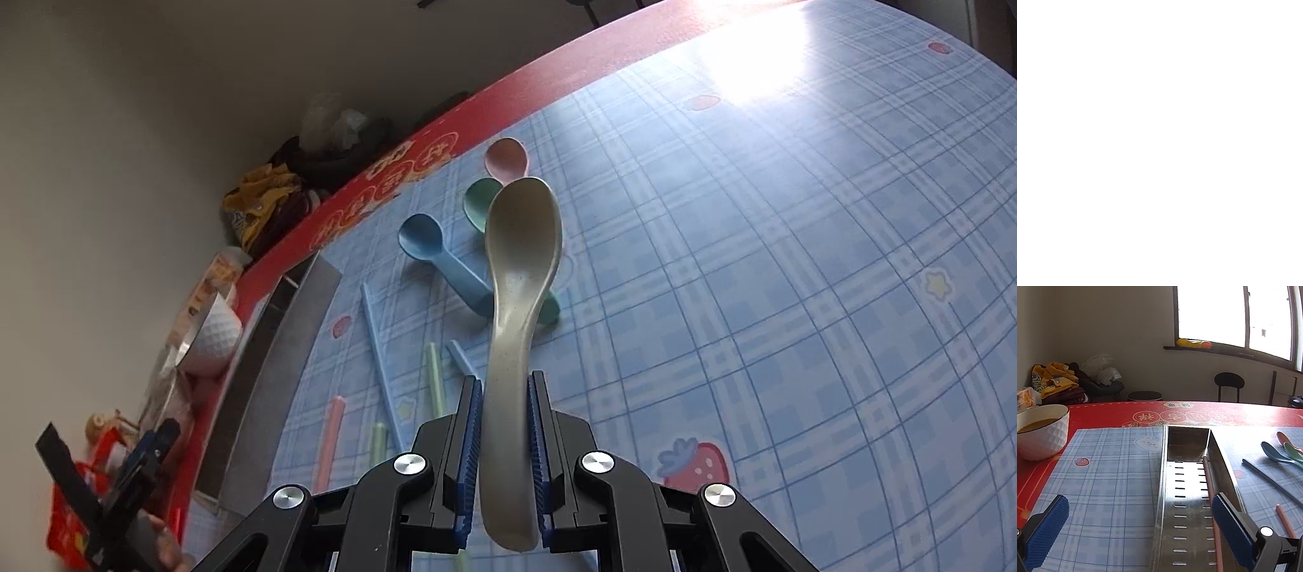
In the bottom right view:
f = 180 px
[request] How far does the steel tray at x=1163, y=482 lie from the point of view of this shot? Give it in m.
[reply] 0.2 metres
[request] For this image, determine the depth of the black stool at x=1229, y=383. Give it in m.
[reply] 1.3 metres
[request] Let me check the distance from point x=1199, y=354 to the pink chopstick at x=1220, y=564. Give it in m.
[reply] 1.3 metres
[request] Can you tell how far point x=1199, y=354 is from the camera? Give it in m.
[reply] 1.2 metres
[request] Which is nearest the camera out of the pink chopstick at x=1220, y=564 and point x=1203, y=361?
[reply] the pink chopstick at x=1220, y=564
